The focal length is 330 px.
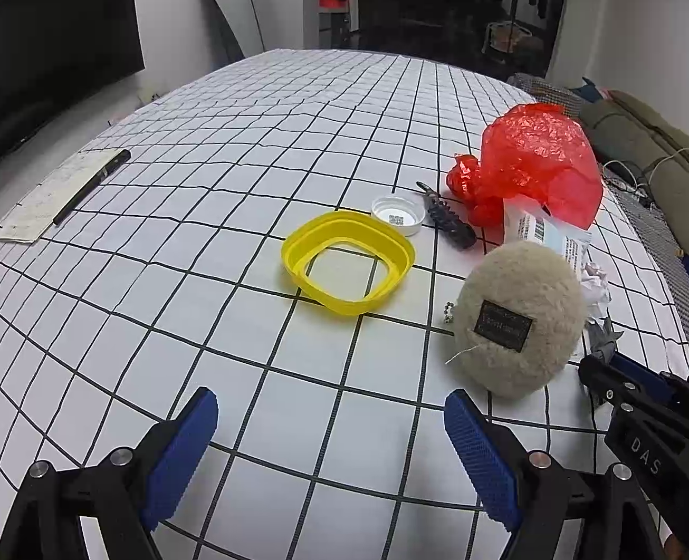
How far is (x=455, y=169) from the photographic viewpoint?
244 mm

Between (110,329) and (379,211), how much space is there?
8.27 inches

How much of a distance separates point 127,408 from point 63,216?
25.7 centimetres

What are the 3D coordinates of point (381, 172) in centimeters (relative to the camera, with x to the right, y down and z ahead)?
(3.5, -10.2, 29.3)

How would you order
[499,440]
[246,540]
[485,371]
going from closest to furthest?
[499,440]
[246,540]
[485,371]

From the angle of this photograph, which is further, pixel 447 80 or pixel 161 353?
pixel 447 80

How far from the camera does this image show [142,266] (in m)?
0.202

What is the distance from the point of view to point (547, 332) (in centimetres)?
11.9

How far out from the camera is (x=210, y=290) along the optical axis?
0.190m

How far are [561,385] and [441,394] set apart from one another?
82 millimetres

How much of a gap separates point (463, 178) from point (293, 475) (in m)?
0.231

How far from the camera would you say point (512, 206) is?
0.192 meters

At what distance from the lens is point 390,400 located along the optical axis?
150 mm

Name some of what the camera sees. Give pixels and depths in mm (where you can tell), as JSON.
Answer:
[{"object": "yellow square ring", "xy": [347, 263]}, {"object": "notepad", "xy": [54, 192]}, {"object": "fluffy beige pouch", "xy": [516, 321], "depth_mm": 126}, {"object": "white cap", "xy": [398, 214], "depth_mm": 248}, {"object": "red bag", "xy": [537, 163], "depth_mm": 168}]

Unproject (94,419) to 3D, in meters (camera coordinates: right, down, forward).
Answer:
(-0.138, 0.074, 0.126)

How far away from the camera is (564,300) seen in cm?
11.8

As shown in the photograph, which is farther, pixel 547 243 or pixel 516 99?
pixel 516 99

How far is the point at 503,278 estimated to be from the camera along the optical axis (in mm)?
131
